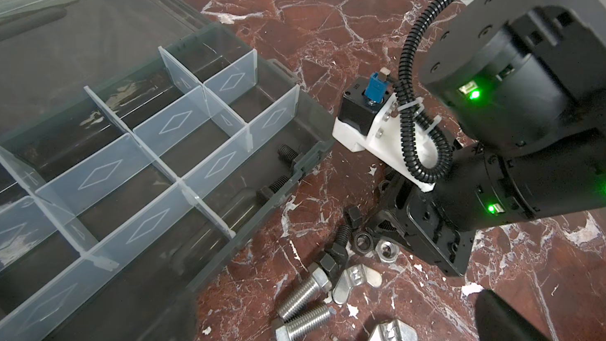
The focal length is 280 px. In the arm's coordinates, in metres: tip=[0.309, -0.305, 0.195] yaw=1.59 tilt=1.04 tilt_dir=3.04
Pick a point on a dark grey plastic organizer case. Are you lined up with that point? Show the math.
Dark grey plastic organizer case: at (124, 157)
Going straight down, the gripper lands at: (294, 325)
Offset right in the picture ~ -0.163 m
Offset up in the picture ~ 0.119 m
Picture right, in the arm's axes = (cos(yaw), sin(yaw)) = (cos(1.59), sin(1.59)) = (-0.019, 1.000)
Picture up, in the arm's axes = (-sin(yaw), cos(yaw)) = (-1.000, -0.019)
Move = offset right * picture right + offset up * picture up = -0.163 * (-0.019, 1.000) + 0.119 * (-1.000, -0.019) = (-0.116, -0.165) m
Target = tip + move = (0.309, -0.305) + (-0.116, -0.165) = (0.193, -0.470) m
Length of the move = sqrt((-0.116)**2 + (-0.165)**2) = 0.202 m
Lined up (within 0.02 m)? 0.202 >= 0.02, so no
